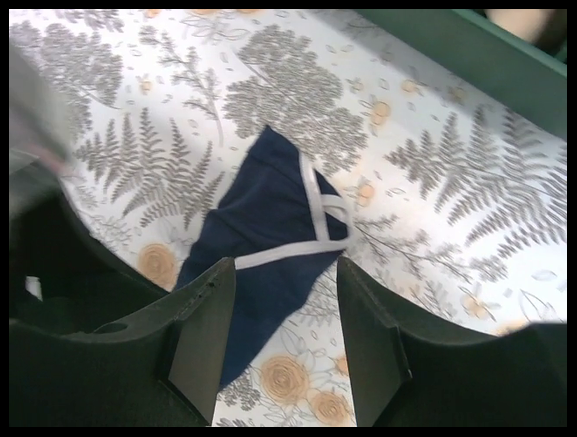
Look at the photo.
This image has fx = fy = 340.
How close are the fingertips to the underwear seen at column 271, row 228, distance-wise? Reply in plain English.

The distance from the fingertips to the underwear seen at column 271, row 228 is 11.1 centimetres.

